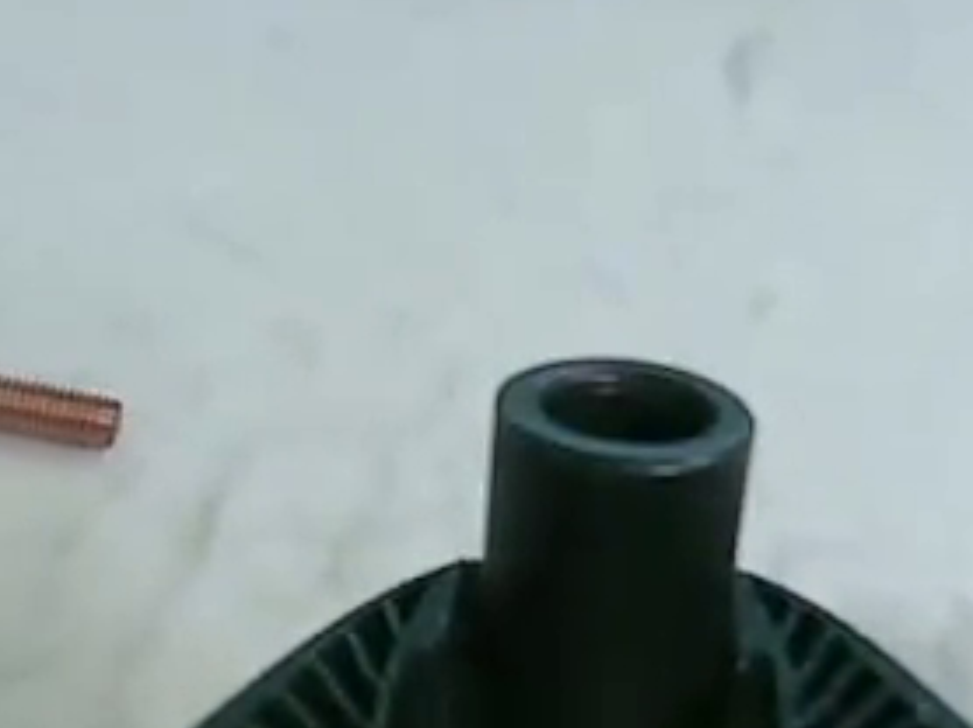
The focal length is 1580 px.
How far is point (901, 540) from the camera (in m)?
0.303
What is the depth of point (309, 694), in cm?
11.2
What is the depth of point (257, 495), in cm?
27.8
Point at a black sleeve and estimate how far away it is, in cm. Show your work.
Location: (617, 614)
Edge pixels: (470, 612), (735, 634)
Apparent size = √((735 - 470)² + (634 - 612)²) = 266 px
True size ≈ 2.1 cm
Depth = focal length · true size / apparent size = 1580 · 2.1 / 266 = 12.5 cm
